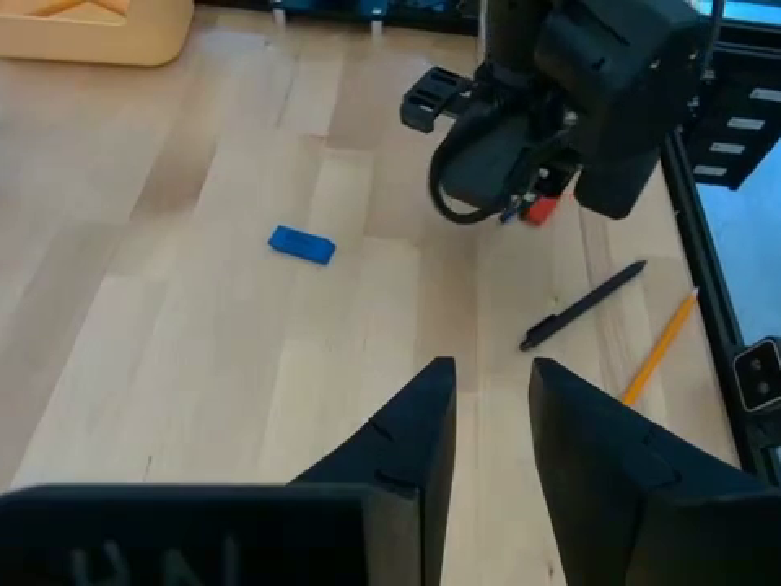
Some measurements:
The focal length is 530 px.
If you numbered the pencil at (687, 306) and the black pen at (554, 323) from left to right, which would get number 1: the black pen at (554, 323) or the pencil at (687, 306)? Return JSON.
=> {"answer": "the black pen"}
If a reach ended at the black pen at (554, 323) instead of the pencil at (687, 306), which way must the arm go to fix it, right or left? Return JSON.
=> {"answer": "right"}
